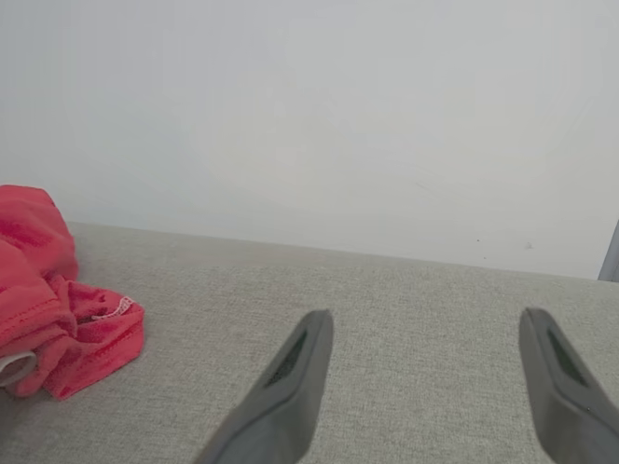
### Say the depth of the surface at (375, 217). (in centimeters) Format: JSON
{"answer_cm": 57}

### In this picture, how far from the camera is the pale wall located at (285, 49) (centimeters)? Format: JSON
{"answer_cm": 52}

### I need the depth offset of the surface at (385, 122) relative to the grey cushion located at (425, 357), please. (in centimeters) Format: JSON
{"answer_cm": 26}

### Range to the surface at (460, 200) (centimeters)? Format: JSON
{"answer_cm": 54}

### Which of the two, the surface at (256, 328) or the surface at (393, 39), is further from the camera? Format: JSON
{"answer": "surface at (393, 39)"}

### Distance of the surface at (436, 140) from the lens (centimeters)? Format: JSON
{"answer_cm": 52}

### In the actual world, the surface at (375, 217) is how far from the grey cushion located at (425, 357) (centimeters)? Format: JSON
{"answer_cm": 32}

### Using depth, how far is the surface at (436, 140) from the pale wall located at (285, 49) (centimeters)? Format: JSON
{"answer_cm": 18}

